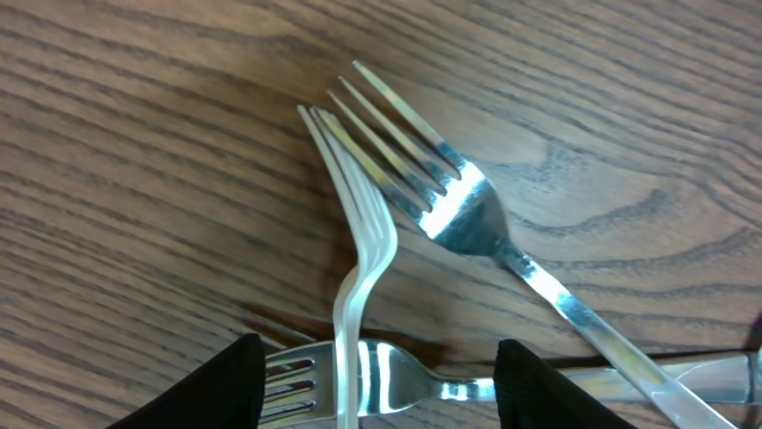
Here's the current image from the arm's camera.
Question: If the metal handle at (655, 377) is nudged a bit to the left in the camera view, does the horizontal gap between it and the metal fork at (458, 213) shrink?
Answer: yes

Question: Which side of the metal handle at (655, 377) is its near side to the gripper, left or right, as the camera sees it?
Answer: left

